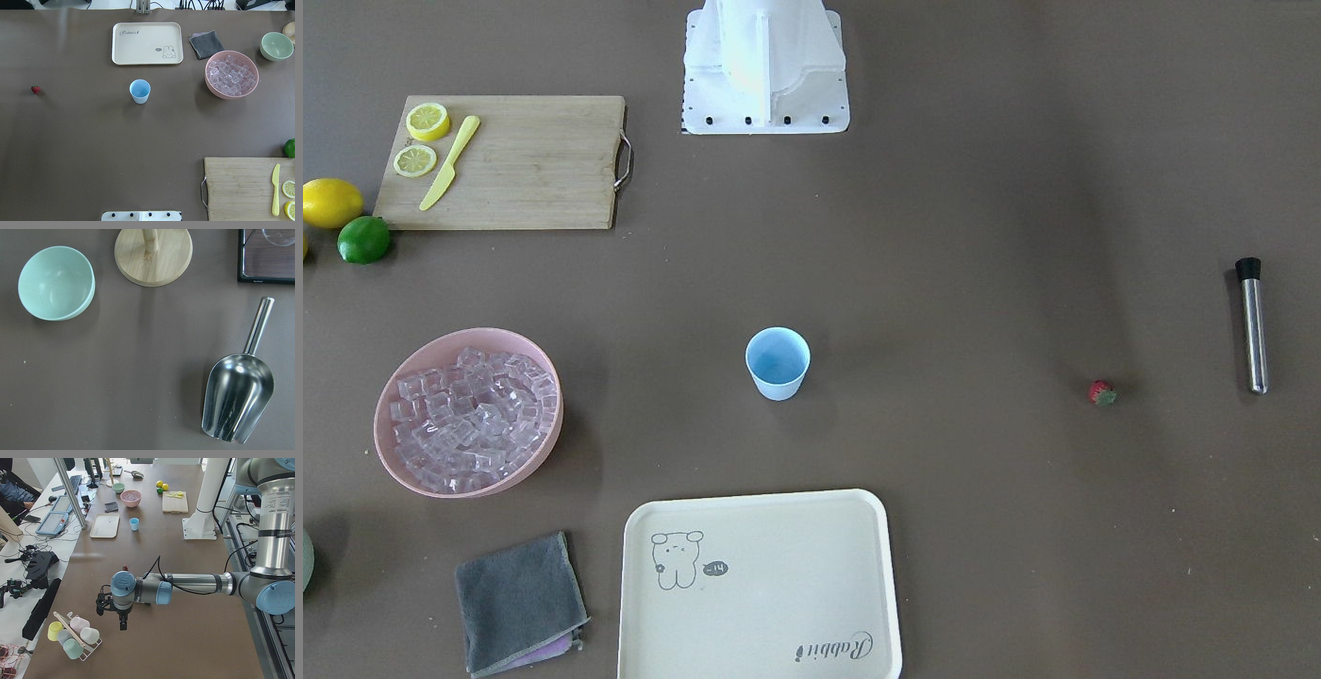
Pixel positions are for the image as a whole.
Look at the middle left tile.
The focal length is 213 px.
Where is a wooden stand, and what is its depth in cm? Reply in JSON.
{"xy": [153, 254], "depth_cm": 40.5}
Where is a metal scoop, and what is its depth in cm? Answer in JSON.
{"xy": [237, 396], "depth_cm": 34.2}
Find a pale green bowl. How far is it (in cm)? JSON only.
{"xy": [56, 282], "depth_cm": 41.0}
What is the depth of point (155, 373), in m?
0.38
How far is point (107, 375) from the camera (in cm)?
38.7
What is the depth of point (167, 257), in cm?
40.2
